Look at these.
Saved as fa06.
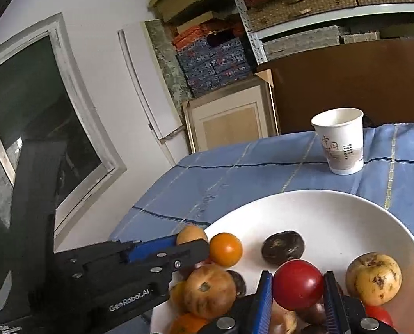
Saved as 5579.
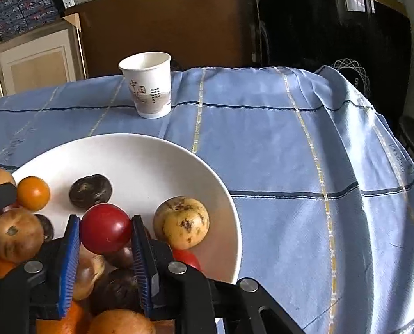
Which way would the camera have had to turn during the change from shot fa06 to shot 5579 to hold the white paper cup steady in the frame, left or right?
left
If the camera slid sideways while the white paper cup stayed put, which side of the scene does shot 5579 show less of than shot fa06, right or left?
left
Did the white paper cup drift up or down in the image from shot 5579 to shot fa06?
down
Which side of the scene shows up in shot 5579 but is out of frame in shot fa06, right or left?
right
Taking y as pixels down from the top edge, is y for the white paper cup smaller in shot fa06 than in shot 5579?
no
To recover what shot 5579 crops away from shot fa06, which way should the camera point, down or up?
up
